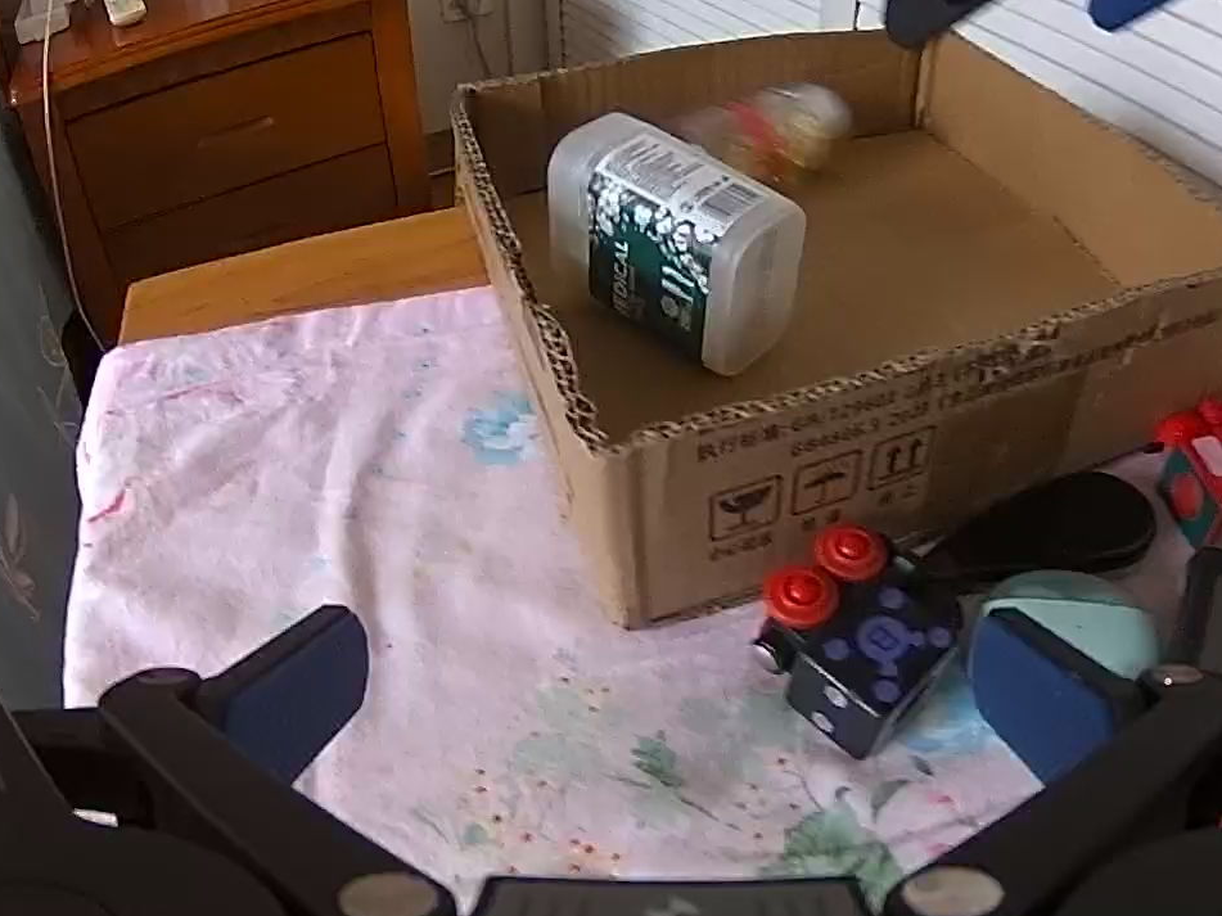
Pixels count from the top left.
The longest measurement of the white bottle seen at (691,248) is around ten centimetres.
The real width of the white bottle seen at (691,248) is roughly six centimetres.
Comparing the white bottle seen at (691,248) and the cardboard box seen at (1019,289), the more distant object is the cardboard box.
